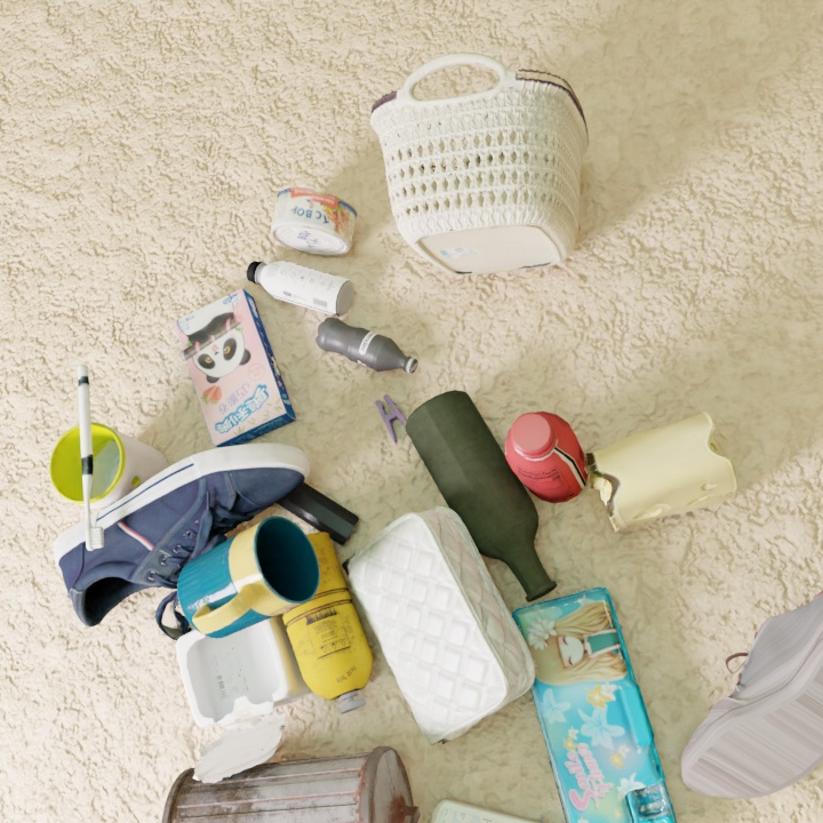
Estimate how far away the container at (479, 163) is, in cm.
97.5
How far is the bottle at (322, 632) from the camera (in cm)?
99.6
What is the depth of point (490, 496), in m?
0.948
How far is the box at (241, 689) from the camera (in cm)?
99.0
